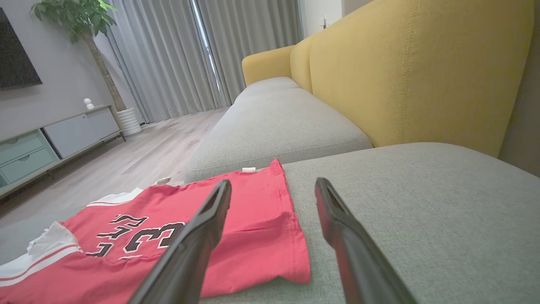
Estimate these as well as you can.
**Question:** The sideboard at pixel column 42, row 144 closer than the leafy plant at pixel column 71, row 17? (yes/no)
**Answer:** Yes

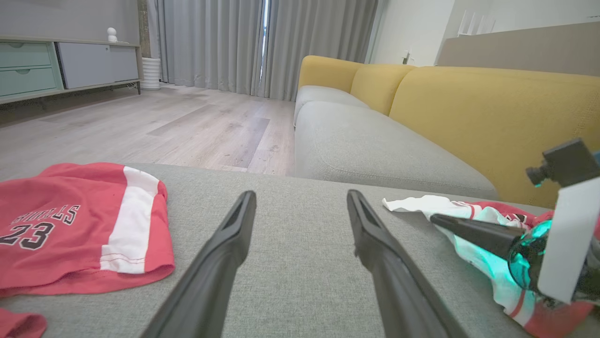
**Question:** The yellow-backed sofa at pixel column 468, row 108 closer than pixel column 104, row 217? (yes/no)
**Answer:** No

